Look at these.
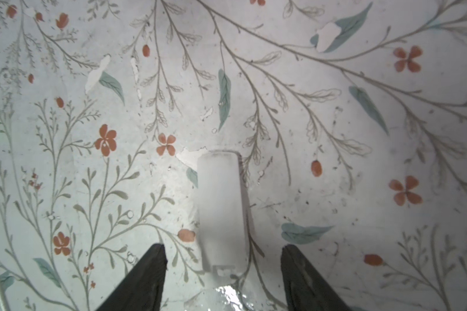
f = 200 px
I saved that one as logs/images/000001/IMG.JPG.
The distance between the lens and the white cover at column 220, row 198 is five inches.
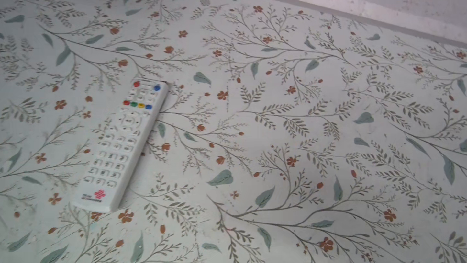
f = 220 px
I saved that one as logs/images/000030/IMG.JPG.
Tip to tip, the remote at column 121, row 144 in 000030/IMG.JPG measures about seven inches.
